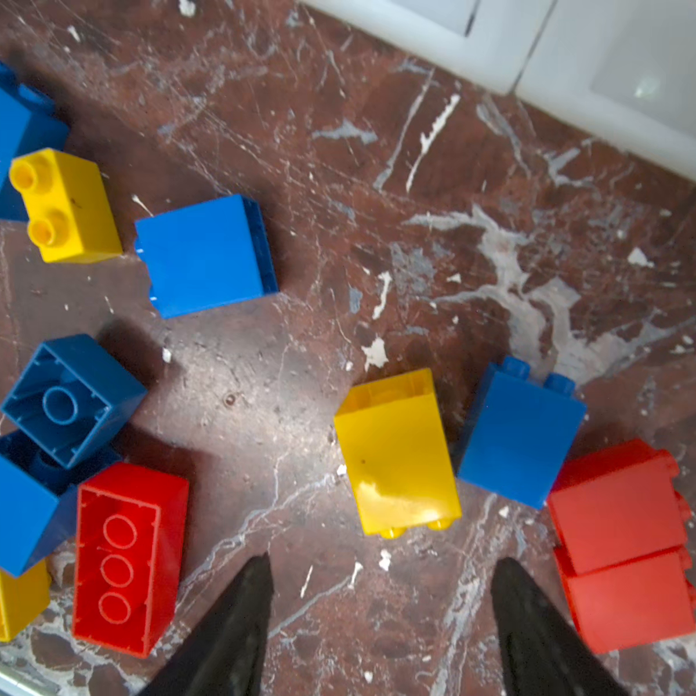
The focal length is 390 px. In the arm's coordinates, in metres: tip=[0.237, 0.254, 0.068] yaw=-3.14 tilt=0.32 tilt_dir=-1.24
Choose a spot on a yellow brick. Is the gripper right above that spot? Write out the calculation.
Yellow brick: at (388, 419)
Where the gripper would land: (391, 506)
Error right in the picture ≈ -0.001 m
Error up in the picture ≈ 0.027 m
Picture right, in the arm's axes = (cos(yaw), sin(yaw)) = (cos(-3.14), sin(-3.14)) = (-1.000, -0.002)
Picture up, in the arm's axes = (-sin(yaw), cos(yaw)) = (0.002, -1.000)
Move = error right · picture right + error up · picture up = -0.001 · (-1.000, -0.002) + 0.027 · (0.002, -1.000) = (0.001, -0.027) m
Goal = tip + move = (0.237, 0.254) + (0.001, -0.027) = (0.238, 0.227) m
Length of the move = √(0.001² + (-0.027)²) = 0.027 m
Lined up (within 0.02 m)? 0.027 ≥ 0.02, so no
